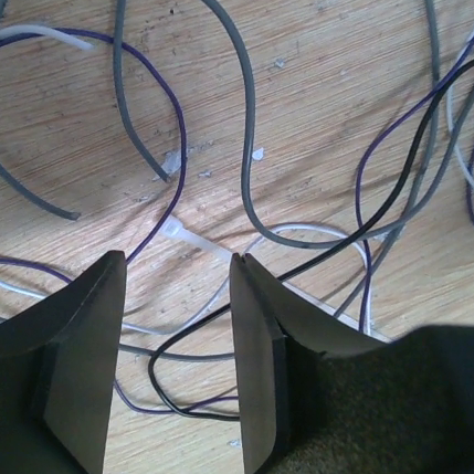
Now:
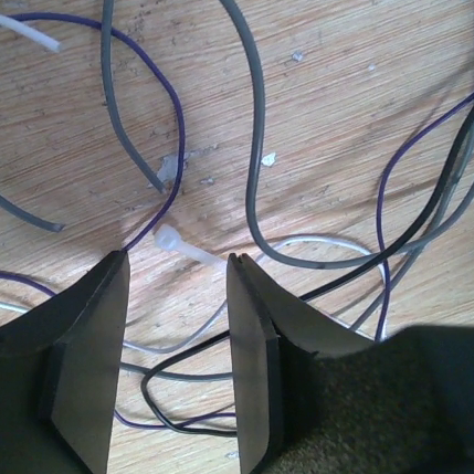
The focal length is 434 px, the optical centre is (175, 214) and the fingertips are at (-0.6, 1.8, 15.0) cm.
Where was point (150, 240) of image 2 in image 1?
[155, 229]
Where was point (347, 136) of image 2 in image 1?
[325, 133]
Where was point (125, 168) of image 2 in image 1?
[133, 163]
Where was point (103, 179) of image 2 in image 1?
[113, 173]
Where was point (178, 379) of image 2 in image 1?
[181, 361]
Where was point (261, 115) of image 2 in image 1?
[251, 113]
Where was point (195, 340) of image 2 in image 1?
[195, 320]
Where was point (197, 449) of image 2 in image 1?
[200, 436]
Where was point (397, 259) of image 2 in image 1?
[376, 245]
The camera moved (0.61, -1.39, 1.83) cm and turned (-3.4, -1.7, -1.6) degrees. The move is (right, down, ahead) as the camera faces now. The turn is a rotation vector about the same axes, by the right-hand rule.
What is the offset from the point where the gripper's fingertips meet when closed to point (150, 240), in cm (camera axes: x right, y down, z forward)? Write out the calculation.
Same point in image 1: (155, 229)
Lens distortion: small
Corrected for the turn = (155, 229) rotated by (3.4, 1.7, 1.6) degrees = (168, 203)
Disparity in y = 203 - 240 = -37 px
Pixels from centre = 203 - 214 = -11 px
Depth = (focal length * move down - pixels from centre * move ahead) / disparity = (434 * (-1.39) - (-11) * 1.83) / (-37) = (-603.26 - (-20.13)) / (-37) = -583.13 / (-37) = 15.8 cm
Right of the camera = (x - centre x) * depth / focal length = (150 - 175) * 15.8 / 434 = -0.9 cm
Down from the camera = (y - centre y) * depth / focal length = (240 - 214) * 15.8 / 434 = 0.9 cm
Offset = (right, down, depth) - fingertips = (-0.9, 0.9, 15.8) - (-0.6, 1.8, 15.0) = (-0.3, -0.9, 0.8) cm
Between the fingers? maybe
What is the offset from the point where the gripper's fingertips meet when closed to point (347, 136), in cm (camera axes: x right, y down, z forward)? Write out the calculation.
Same point in image 1: (325, 133)
Lens distortion: small
Corrected for the turn = (325, 133) rotated by (3.4, 1.7, 1.6) degrees = (344, 110)
Disparity in y = 110 - 136 = -26 px
Pixels from centre = 110 - 214 = -104 px
Depth = (focal length * move down - pixels from centre * move ahead) / disparity = (434 * (-1.39) - (-104) * 1.83) / (-26) = (-603.26 - (-190.32)) / (-26) = -412.94 / (-26) = 15.9 cm
Right of the camera = (x - centre x) * depth / focal length = (347 - 175) * 15.9 / 434 = 6.3 cm
Down from the camera = (y - centre y) * depth / focal length = (136 - 214) * 15.9 / 434 = -2.9 cm
Offset = (right, down, depth) - fingertips = (6.3, -2.9, 15.9) - (-0.6, 1.8, 15.0) = (6.9, -4.7, 0.9) cm
Between the fingers? no
